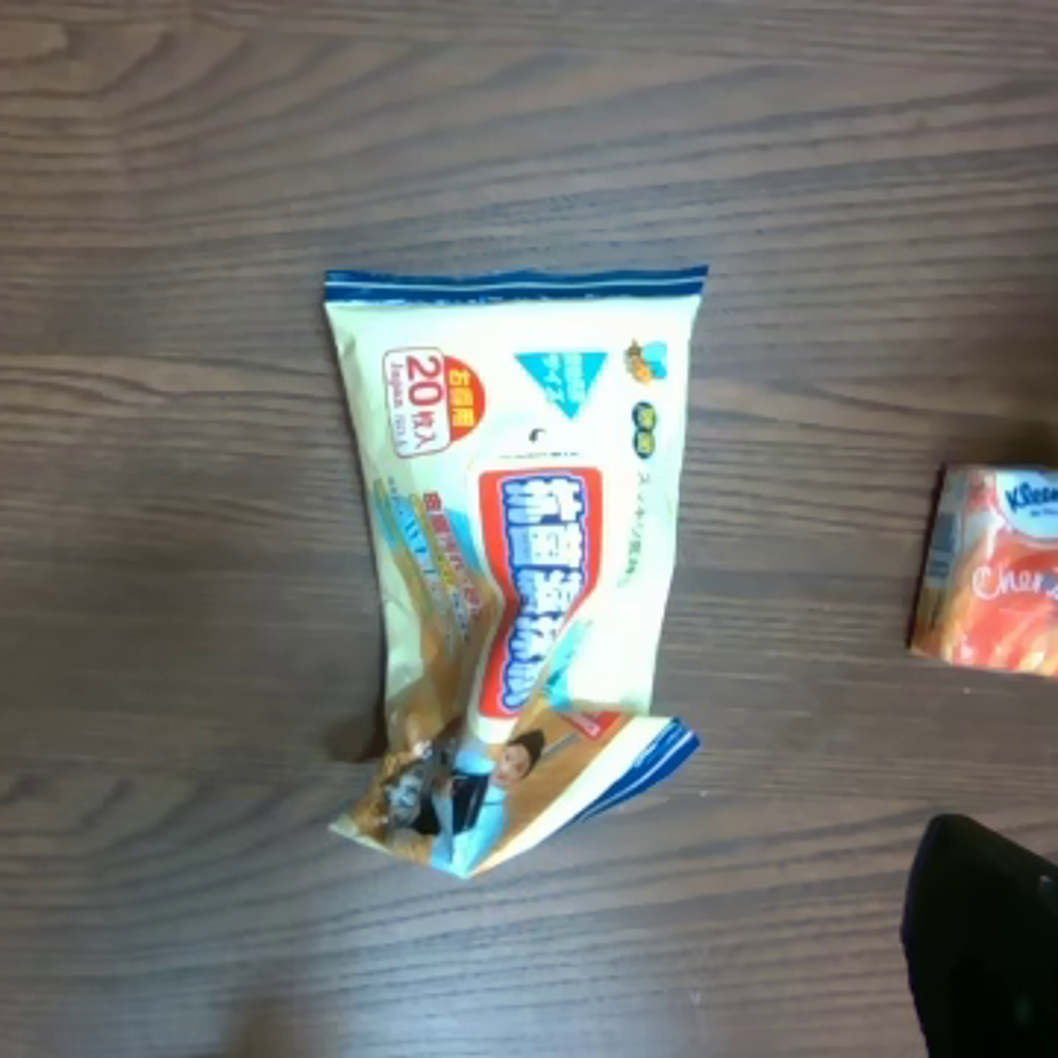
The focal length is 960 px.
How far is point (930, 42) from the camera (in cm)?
36.0
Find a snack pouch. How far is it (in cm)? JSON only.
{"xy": [512, 368], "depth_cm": 32.7}
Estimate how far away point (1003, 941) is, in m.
0.074
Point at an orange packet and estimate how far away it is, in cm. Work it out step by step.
Position in the image: (1009, 577)
Edges: (992, 668), (1028, 468)
Apparent span = √((1028 - 992)² + (668 - 468)²) = 203 px
Physical span ≈ 7.3 cm
Distance from the camera = focal length × physical span / apparent span = 960 × 7.3 / 203 = 34.5 cm
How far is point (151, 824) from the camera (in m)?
0.368
